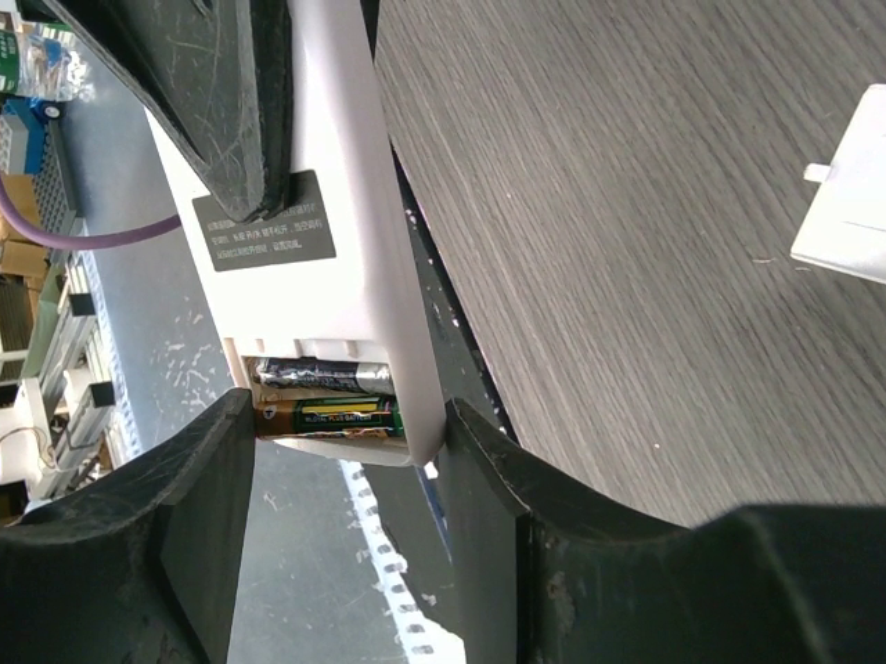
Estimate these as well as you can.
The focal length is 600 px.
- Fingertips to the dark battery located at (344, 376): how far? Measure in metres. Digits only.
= 0.022
